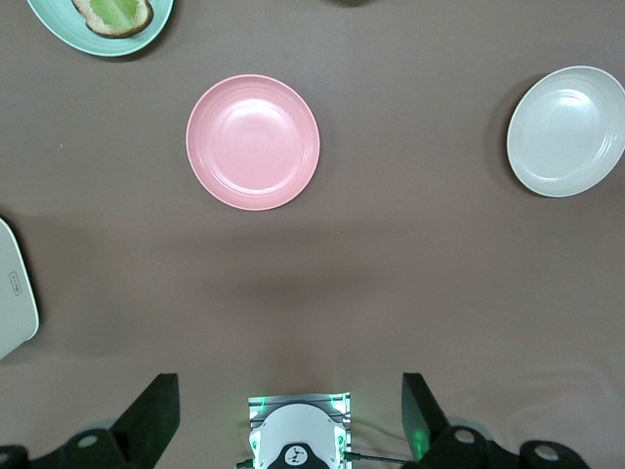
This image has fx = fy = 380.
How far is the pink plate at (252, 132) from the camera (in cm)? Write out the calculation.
True span ≈ 19.6 cm
Edges: (252, 75), (252, 209)
Apparent span = 209 − 75 = 134 px
Distance from the camera = focal length × true span ÷ apparent span = 380 × 19.6 ÷ 134 = 55.6 cm
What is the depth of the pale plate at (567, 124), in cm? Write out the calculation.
True span ≈ 19.4 cm
Edges: (565, 68), (565, 195)
Apparent span = 195 − 68 = 127 px
Distance from the camera = focal length × true span ÷ apparent span = 380 × 19.4 ÷ 127 = 58.0 cm
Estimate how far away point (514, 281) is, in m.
0.673
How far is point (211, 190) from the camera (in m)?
0.579
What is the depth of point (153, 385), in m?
0.138
